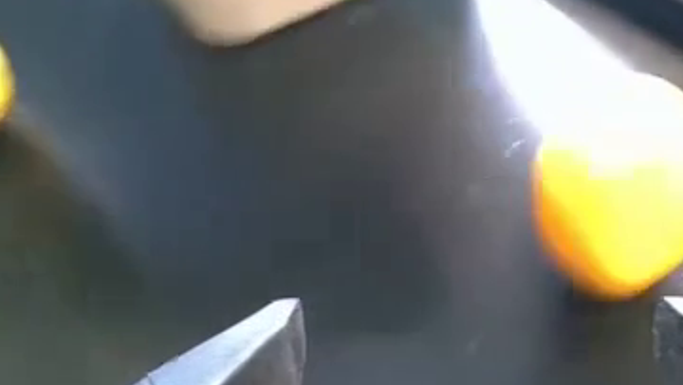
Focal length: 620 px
[request] A stop to keep the orange fruit near (x=625, y=162) from being shoved away by the gripper should go on which side of the orange fruit near (x=625, y=162), right or left, in the camera's view?
[reply] Right.
[request] If only the right half of the picture were kept, would the orange fruit near (x=625, y=162) be cropped out?
[reply] No.
